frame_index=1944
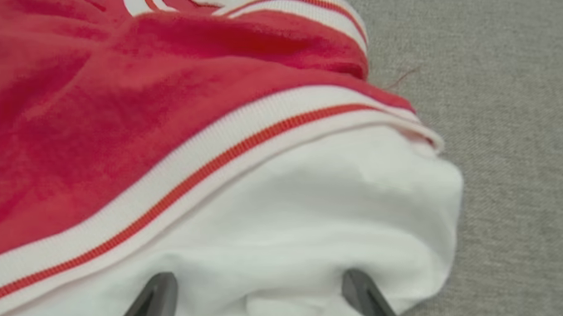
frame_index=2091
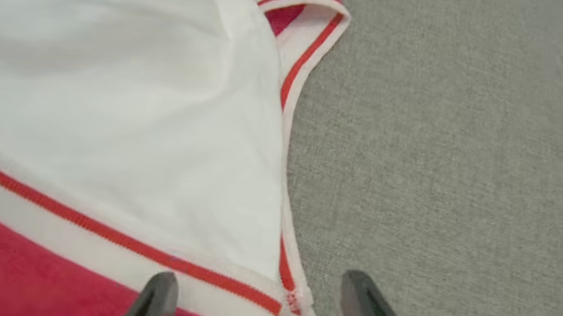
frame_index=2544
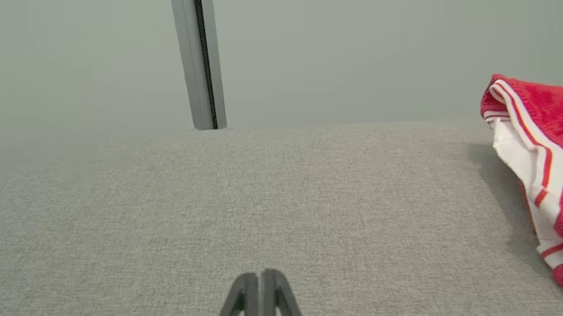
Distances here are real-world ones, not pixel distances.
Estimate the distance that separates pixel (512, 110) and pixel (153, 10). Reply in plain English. In the real scene, pixel (512, 110) and pixel (153, 10) are separated by 61.8 centimeters, point to point.
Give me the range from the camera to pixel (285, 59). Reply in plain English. The camera's distance to pixel (285, 59) comes out to 78.6 centimeters.
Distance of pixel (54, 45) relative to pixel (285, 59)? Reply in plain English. The estimated distance from pixel (54, 45) to pixel (285, 59) is 41.7 centimeters.
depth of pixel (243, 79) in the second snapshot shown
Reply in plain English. Pixel (243, 79) in the second snapshot shown has a depth from the camera of 15.5 centimeters.
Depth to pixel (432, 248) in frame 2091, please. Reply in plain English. Measured from the camera, pixel (432, 248) in frame 2091 is 16.0 centimeters away.
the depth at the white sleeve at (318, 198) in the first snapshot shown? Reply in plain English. The distance between the lens and the white sleeve at (318, 198) in the first snapshot shown is 10.4 centimeters.
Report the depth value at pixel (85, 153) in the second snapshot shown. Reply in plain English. Along the camera's viewing axis, pixel (85, 153) in the second snapshot shown is 12.7 centimeters out.
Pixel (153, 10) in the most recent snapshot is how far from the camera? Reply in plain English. Measured from the camera, pixel (153, 10) in the most recent snapshot is 75.3 centimeters away.
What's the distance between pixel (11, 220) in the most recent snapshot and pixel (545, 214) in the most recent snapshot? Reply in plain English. Pixel (11, 220) in the most recent snapshot and pixel (545, 214) in the most recent snapshot are 34.8 centimeters apart.
